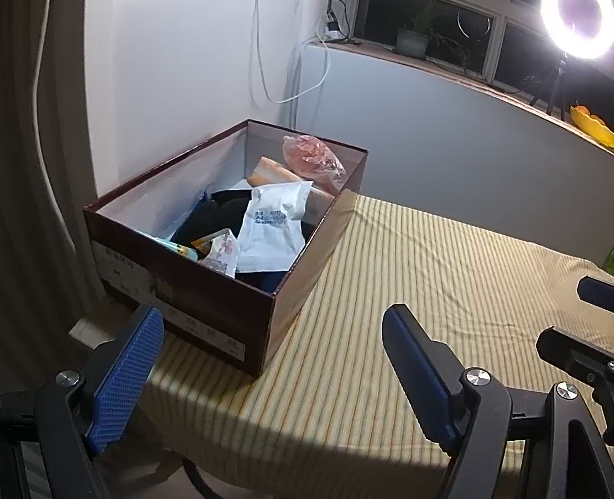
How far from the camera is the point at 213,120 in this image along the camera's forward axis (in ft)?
1.51

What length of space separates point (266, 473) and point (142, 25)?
0.42 metres

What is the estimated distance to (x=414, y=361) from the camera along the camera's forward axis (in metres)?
0.09

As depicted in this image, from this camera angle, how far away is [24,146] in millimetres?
233

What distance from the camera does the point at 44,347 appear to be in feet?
1.21

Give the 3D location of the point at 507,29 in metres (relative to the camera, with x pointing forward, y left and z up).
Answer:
(1.086, -0.932, 0.934)

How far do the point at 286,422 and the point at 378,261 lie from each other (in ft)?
0.79

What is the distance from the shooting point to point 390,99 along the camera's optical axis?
2.486 feet

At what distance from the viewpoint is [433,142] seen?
2.593 feet

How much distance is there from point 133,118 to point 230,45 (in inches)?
8.97

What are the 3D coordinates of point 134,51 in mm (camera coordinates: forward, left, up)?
(244, 156, 180)

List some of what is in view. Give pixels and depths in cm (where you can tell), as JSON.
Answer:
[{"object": "black cloth", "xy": [213, 215], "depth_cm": 36.6}, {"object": "dark red cardboard box", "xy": [191, 287], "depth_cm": 23.4}, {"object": "potted plant", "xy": [415, 38], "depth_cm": 114.1}, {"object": "yellow dish", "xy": [598, 126]}, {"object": "white plastic pouch", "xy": [274, 221], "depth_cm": 34.3}, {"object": "ring light", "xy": [578, 13]}]

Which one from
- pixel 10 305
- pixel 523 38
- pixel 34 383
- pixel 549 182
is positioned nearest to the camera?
pixel 10 305

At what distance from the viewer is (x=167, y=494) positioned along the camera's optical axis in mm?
614

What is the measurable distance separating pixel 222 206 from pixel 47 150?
20.3cm

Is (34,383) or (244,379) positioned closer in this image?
(244,379)

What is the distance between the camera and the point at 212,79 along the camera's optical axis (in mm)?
411

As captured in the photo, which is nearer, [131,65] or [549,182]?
[131,65]
